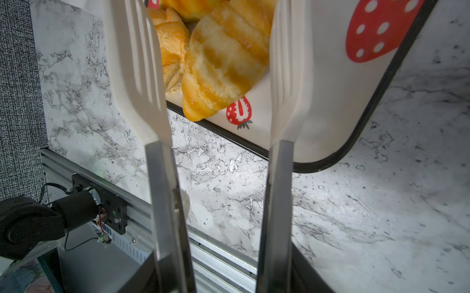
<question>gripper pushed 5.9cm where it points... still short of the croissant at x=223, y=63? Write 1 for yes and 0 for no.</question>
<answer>1</answer>
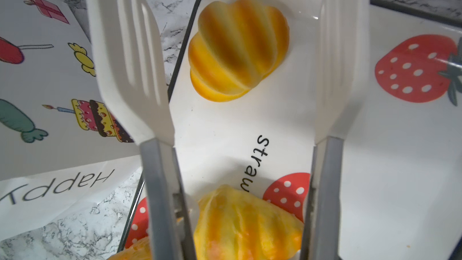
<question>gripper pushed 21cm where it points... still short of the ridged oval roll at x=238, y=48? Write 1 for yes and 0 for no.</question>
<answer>0</answer>
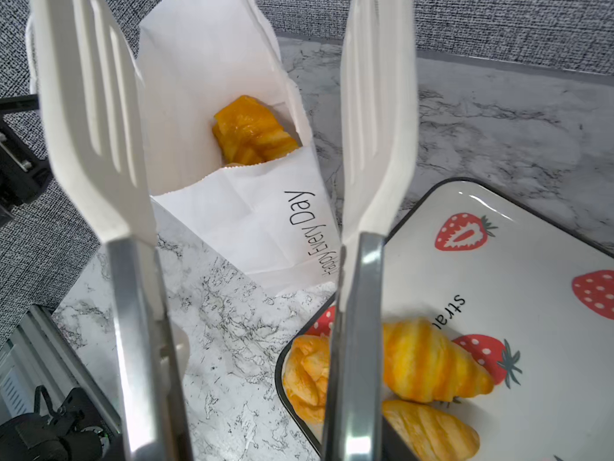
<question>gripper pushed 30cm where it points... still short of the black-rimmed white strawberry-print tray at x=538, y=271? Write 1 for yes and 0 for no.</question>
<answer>0</answer>
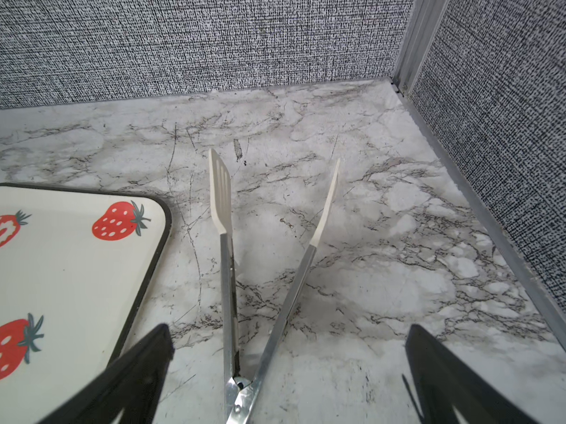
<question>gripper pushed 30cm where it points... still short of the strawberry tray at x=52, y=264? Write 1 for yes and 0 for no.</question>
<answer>0</answer>
